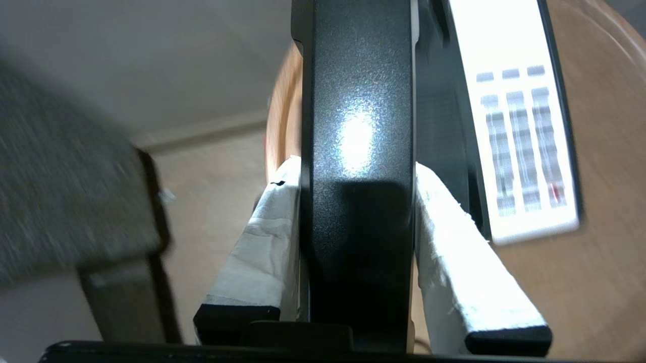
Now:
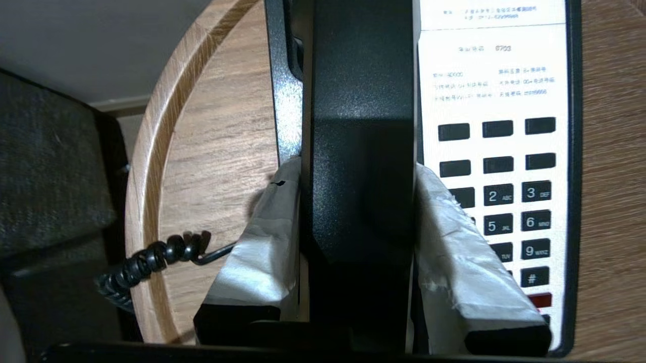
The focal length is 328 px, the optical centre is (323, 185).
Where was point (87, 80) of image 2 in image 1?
[144, 118]
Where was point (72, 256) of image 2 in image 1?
[132, 274]
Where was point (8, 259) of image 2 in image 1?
[92, 268]
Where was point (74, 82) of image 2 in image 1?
[134, 121]
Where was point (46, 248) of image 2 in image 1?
[115, 263]
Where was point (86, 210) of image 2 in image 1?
[142, 231]
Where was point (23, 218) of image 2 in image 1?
[104, 231]
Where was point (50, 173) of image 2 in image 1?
[117, 197]
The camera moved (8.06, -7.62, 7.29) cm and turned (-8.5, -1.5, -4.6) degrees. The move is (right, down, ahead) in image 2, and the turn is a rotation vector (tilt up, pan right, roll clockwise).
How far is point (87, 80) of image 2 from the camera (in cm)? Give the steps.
Match in image 1: (144, 118)
Lens distortion: small
Corrected for the turn = (144, 118) rotated by (8.5, 1.5, 4.6) degrees = (155, 52)
Shift in x = 155 - 87 = 68 px
Pixels from centre = 155 - 323 = -168 px
Depth = (focal length · move right - pixels from centre · move ahead) / shift = (328 · 8.06 - (-168) · 7.29) / 68 = (2643.68 - (-1224.72)) / 68 = 3868.4 / 68 = 56.9 cm
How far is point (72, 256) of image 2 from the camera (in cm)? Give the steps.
Match in image 1: (132, 274)
Lens distortion: small
Corrected for the turn = (132, 274) rotated by (8.5, 1.5, 4.6) degrees = (144, 208)
Shift in x = 144 - 72 = 72 px
Pixels from centre = 144 - 323 = -179 px
Depth = (focal length · move right - pixels from centre · move ahead) / shift = (328 · 8.06 - (-179) · 7.29) / 72 = (2643.68 - (-1304.91)) / 72 = 3948.59 / 72 = 54.8 cm
